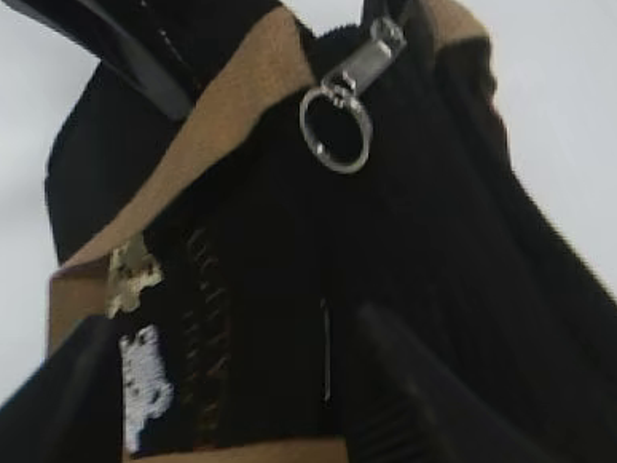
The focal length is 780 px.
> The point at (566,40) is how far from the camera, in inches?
18.5
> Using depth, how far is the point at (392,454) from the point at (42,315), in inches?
9.9
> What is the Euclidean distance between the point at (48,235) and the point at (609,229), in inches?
11.1
